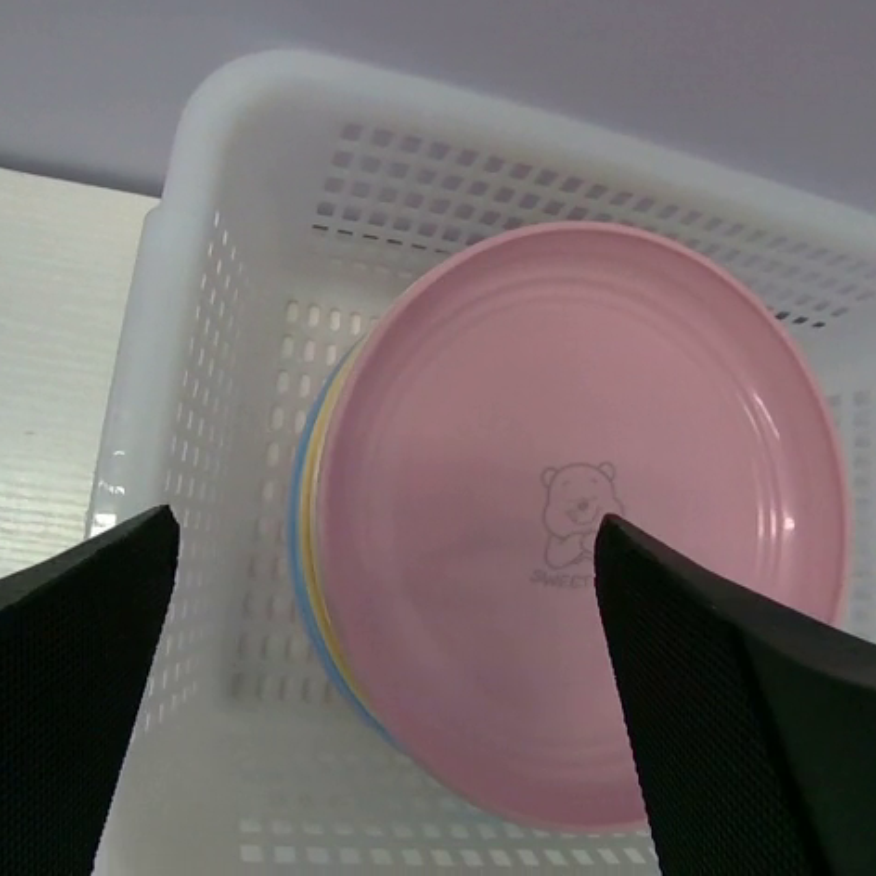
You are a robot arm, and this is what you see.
Question: Measured only along the gripper's pointing direction, how far away from the fingertips is the plastic bin at 201,264?
Answer: 3.7 inches

Question: If the end effector travels 1 inch straight along where it's pointed, does it stop short of the pink-topped plates at 563,505?
Answer: yes

Question: Determine whether the plastic bin at 201,264 is positioned to the right of the gripper in the frame.
Answer: no

